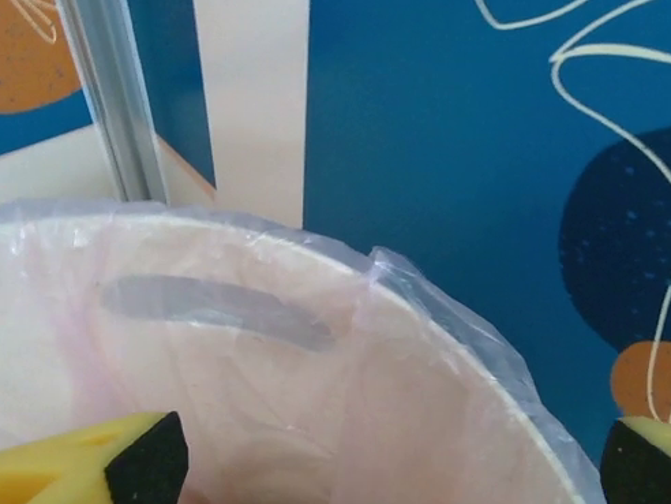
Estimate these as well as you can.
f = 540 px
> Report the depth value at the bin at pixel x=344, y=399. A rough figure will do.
21 centimeters
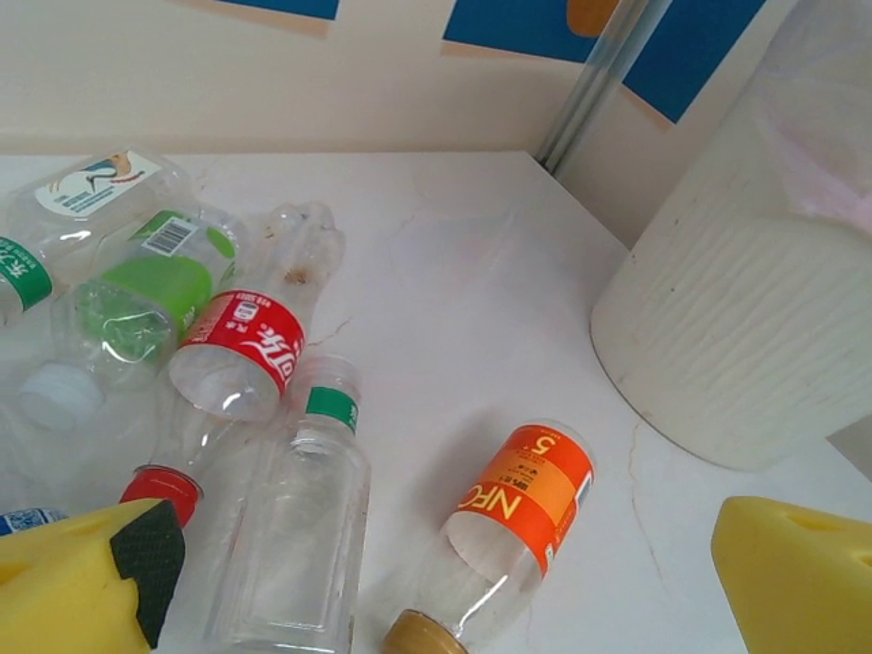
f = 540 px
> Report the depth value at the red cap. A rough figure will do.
23 centimeters
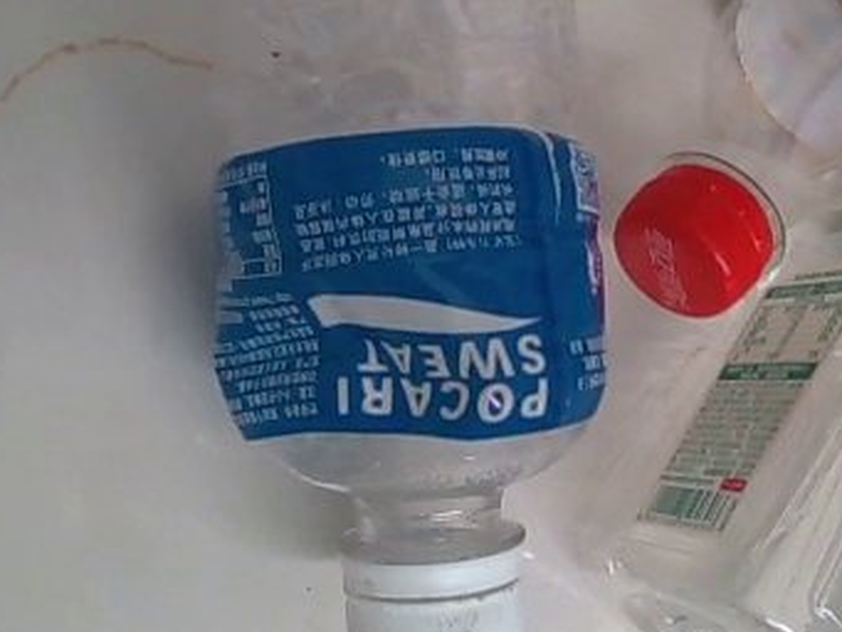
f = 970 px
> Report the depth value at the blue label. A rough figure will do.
14 centimeters
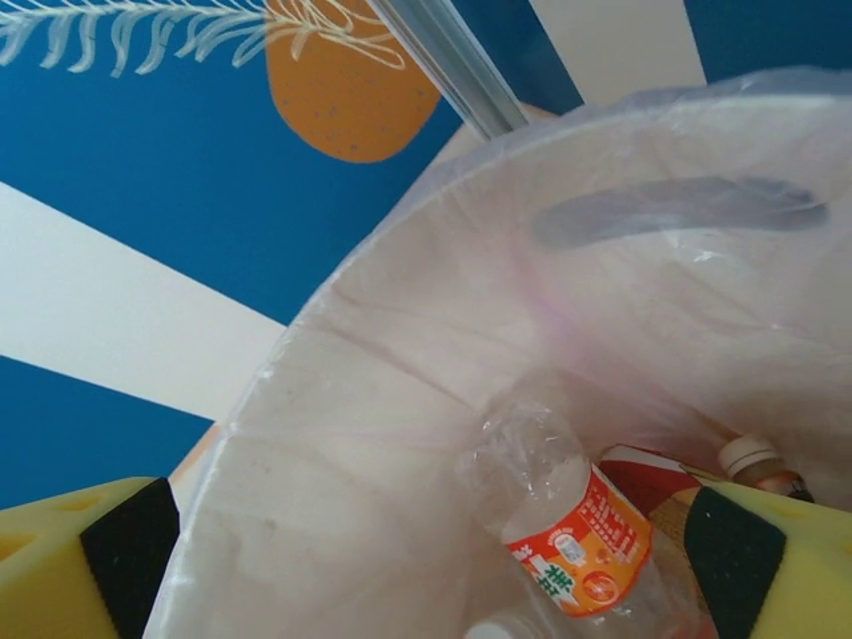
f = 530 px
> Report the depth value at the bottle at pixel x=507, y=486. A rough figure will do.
24 centimeters
